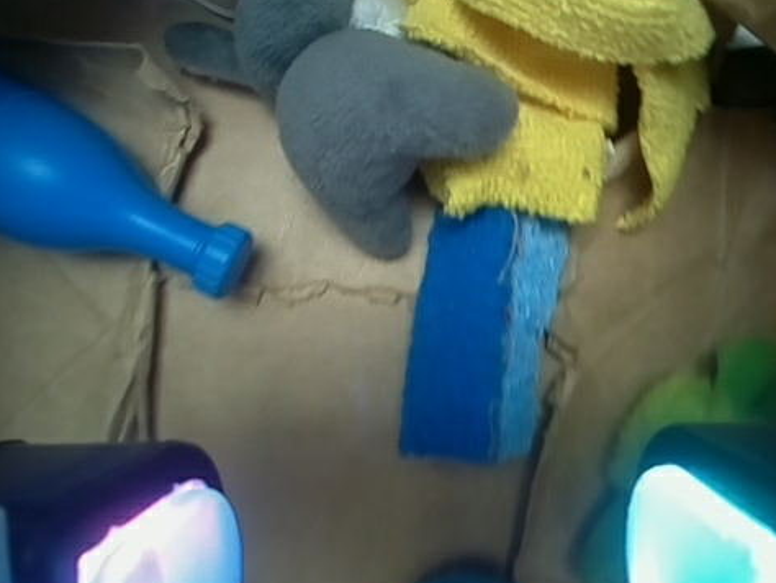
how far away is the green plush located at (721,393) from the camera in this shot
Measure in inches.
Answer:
Close to 5.1 in.
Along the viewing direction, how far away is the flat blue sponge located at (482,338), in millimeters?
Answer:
Maybe 120 mm.
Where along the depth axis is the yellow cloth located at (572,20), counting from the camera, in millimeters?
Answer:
About 95 mm from the camera.
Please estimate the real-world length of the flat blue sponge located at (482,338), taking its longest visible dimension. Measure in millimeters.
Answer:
close to 56 mm
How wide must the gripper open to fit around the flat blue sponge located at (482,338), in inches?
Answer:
Somewhere near 1.2 in.
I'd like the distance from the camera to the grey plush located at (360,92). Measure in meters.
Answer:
About 0.098 m from the camera.
